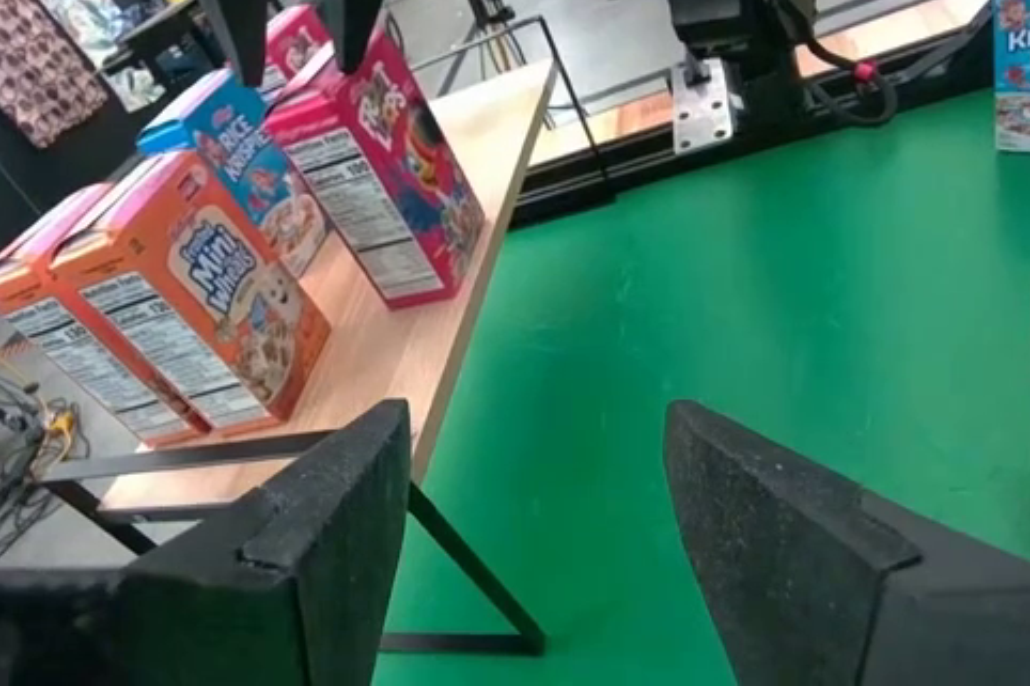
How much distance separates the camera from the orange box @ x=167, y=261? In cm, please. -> 29.5 cm
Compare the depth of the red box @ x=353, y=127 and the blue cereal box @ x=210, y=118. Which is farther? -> The blue cereal box
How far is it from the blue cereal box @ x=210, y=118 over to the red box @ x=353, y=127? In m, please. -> 0.162 m
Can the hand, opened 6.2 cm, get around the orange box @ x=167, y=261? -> No
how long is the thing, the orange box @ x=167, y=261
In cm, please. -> 12.7 cm
